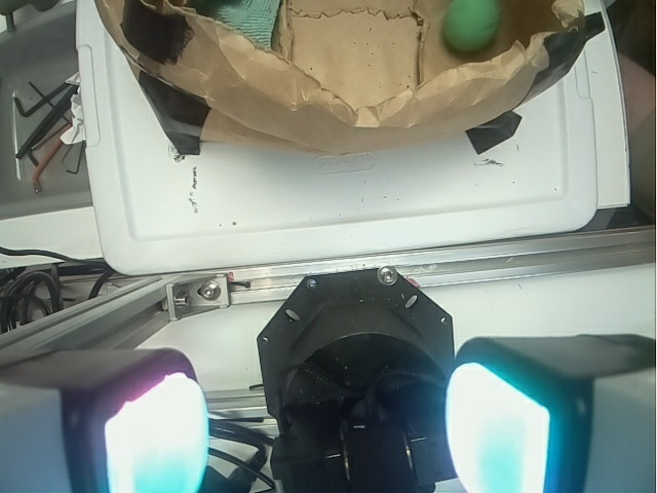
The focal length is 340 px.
how far is the point at (190, 280) from the point at (547, 249) in real life
Roughly is fine.
Answer:
28 cm
Checking: how far is the point at (395, 255) from my camera right now? Roughly is fine.
Answer:
26 cm
please estimate depth for the point at (547, 249)
Roughly is fine.
Answer:
26 cm
Quick check: how far is the point at (574, 226) from the point at (395, 255)? Roughly is fine.
Answer:
15 cm
Please report the distance between the lens and the point at (591, 260). Roughly is fine.
Answer:
25 cm
Let me check the distance from the point at (162, 146) to the point at (591, 260). Roughly is fine.
Answer:
36 cm
